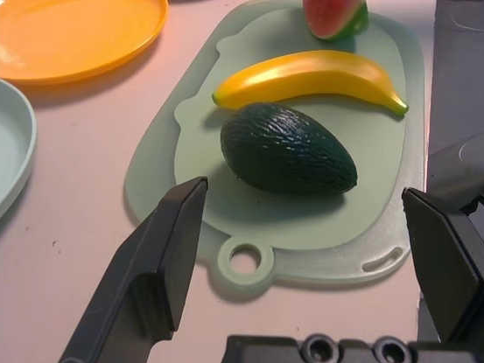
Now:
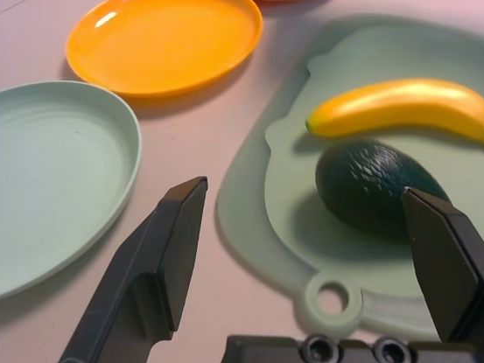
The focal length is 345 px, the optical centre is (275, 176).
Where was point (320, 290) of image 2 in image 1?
[233, 254]
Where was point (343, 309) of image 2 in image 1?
[256, 268]
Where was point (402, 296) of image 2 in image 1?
[312, 250]
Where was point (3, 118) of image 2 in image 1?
out of view
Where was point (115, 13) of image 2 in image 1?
[3, 1]
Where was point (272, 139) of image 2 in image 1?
[181, 116]
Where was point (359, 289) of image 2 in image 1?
[270, 248]
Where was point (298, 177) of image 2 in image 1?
[208, 150]
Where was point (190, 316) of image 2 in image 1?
hidden
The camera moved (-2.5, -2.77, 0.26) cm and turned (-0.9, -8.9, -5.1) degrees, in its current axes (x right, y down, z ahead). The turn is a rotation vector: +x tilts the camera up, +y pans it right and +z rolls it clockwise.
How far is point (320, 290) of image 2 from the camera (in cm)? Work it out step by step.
Match in image 1: (233, 254)
Lens distortion: small
Without the rotation = (233, 254) rotated by (0.9, 8.9, 5.1) degrees = (280, 246)
Disparity in y = 246 - 290 = -44 px
Pixels from centre = 246 - 176 = 70 px
Depth = (focal length * move down - pixels from centre * move ahead) / disparity = (345 * (-2.77) - 70 * 0.26) / (-44) = (-955.65 - 18.2) / (-44) = -973.85 / (-44) = 22.1 cm
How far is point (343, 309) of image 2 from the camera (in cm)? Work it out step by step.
Match in image 1: (256, 268)
Lens distortion: small
Without the rotation = (256, 268) rotated by (0.9, 8.9, 5.1) degrees = (302, 263)
Disparity in y = 263 - 309 = -46 px
Pixels from centre = 263 - 176 = 87 px
Depth = (focal length * move down - pixels from centre * move ahead) / disparity = (345 * (-2.77) - 87 * 0.26) / (-46) = (-955.65 - 22.62) / (-46) = -978.27 / (-46) = 21.3 cm
